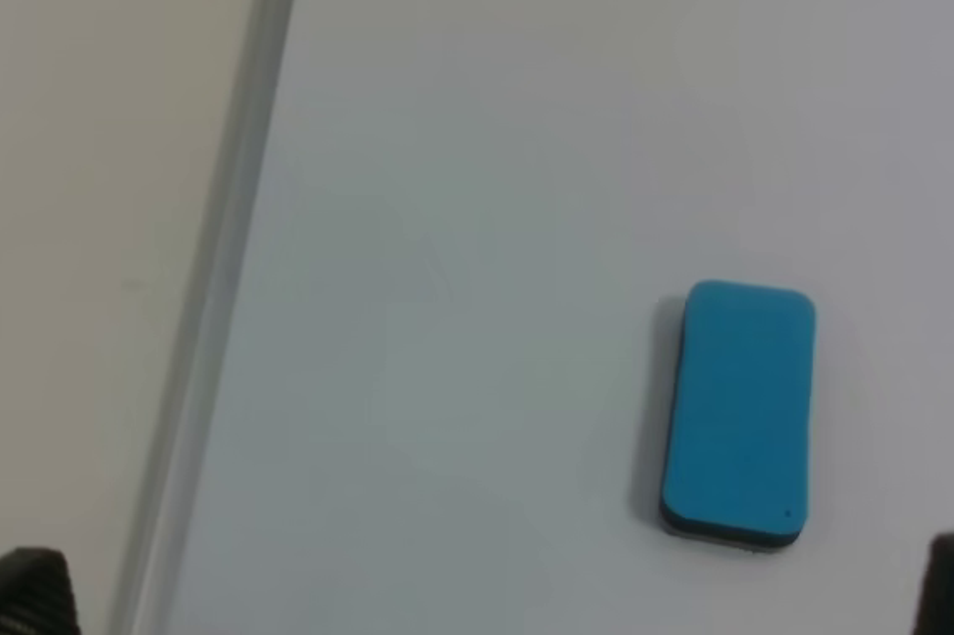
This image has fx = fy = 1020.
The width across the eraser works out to 51 millimetres.
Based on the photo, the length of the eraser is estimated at 107 millimetres.
